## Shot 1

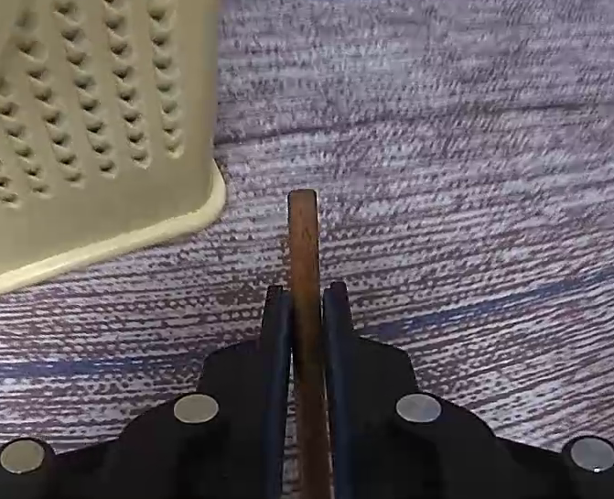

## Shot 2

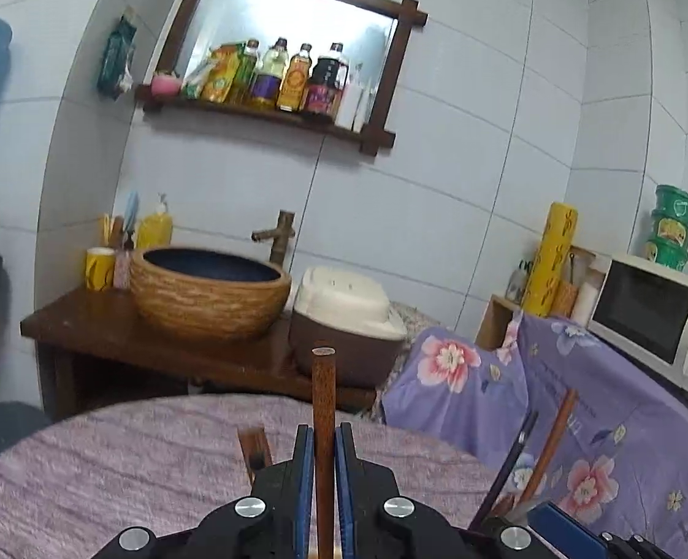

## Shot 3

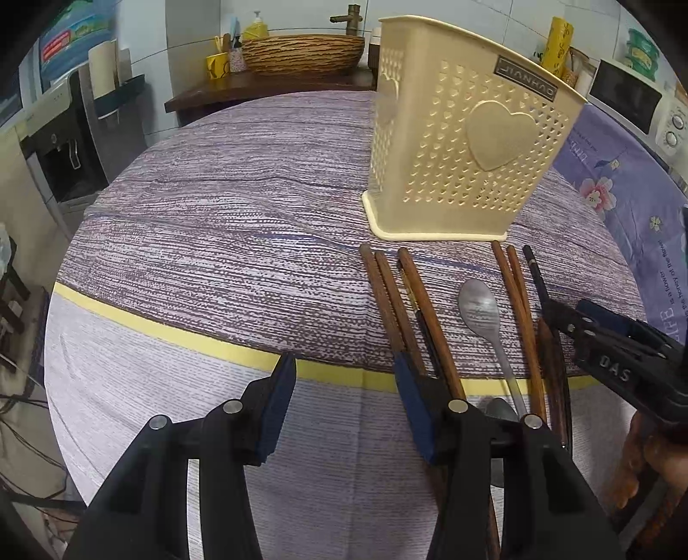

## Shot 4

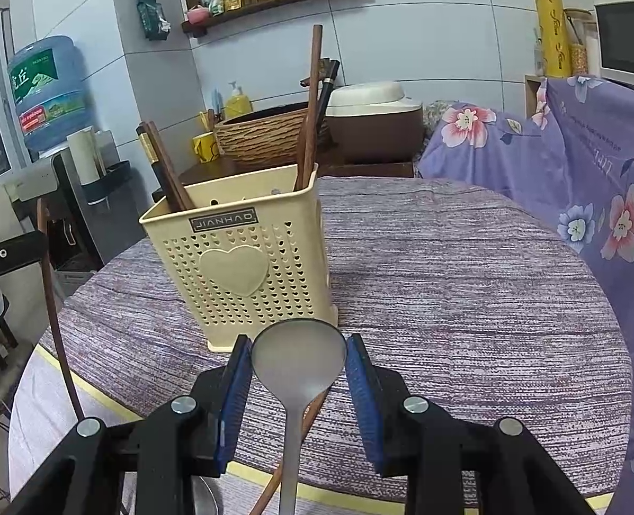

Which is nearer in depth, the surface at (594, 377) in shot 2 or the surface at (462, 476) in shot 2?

surface at (462, 476) in shot 2

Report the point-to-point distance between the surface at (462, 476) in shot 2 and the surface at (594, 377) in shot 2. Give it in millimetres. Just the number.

482

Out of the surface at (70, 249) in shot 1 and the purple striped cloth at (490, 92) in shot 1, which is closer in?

surface at (70, 249) in shot 1

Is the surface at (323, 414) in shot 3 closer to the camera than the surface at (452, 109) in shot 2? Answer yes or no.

Yes

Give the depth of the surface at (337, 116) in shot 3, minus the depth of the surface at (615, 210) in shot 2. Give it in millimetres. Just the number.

-622

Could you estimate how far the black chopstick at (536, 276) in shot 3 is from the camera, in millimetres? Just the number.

185

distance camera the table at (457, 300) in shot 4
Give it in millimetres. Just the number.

311

